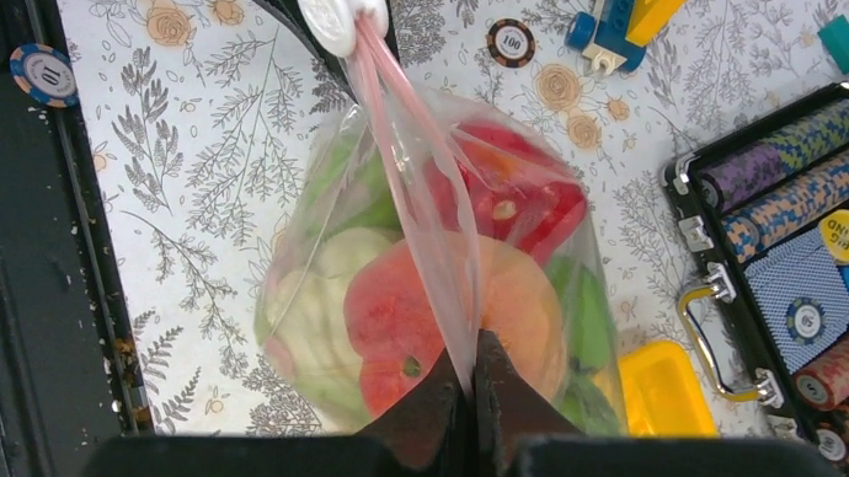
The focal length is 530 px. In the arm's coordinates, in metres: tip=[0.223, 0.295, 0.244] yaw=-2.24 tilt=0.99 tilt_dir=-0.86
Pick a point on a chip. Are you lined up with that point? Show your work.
Chip: pixel (39, 65)
Spot straight below the gripper: (389, 330)
Error right in the image ~ -0.221 m
Error up in the image ~ 0.168 m
Image right, in the arm's axes = (cos(yaw), sin(yaw)) = (cos(-2.24), sin(-2.24)) = (-0.620, -0.784)
Image up, in the arm's axes = (-sin(yaw), cos(yaw)) = (0.784, -0.620)
Move = error right * image right + error up * image up = -0.221 * (-0.620, -0.784) + 0.168 * (0.784, -0.620) = (0.269, 0.069) m
Goal = tip + move = (0.223, 0.295) + (0.269, 0.069) = (0.492, 0.364) m
Distance to move = sqrt(0.269**2 + 0.069**2) = 0.278 m
Lined up (within 0.02 m)? 0.278 >= 0.02, so no
